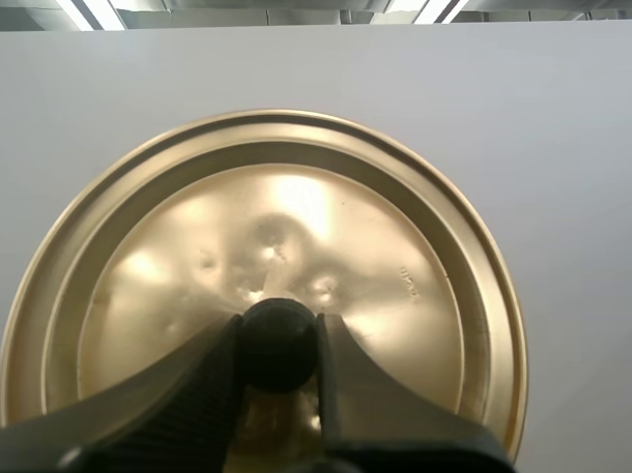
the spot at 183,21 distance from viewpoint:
271 cm
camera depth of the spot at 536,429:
45 cm
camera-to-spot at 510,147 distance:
44 cm
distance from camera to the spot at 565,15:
276 cm
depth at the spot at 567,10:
272 cm
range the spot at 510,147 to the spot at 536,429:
32 cm
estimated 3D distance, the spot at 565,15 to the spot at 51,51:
341 cm
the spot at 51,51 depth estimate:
39 cm
